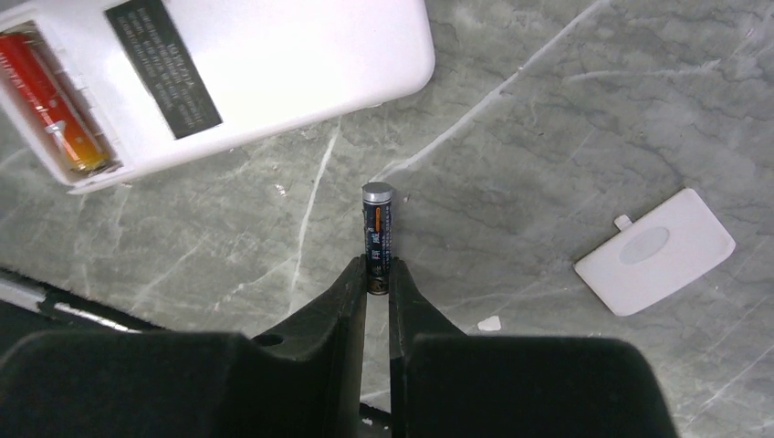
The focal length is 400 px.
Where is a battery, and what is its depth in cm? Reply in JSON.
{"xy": [30, 77], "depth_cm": 11.9}
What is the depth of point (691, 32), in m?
0.118
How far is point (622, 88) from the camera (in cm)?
12.6
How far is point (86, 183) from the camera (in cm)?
13.2
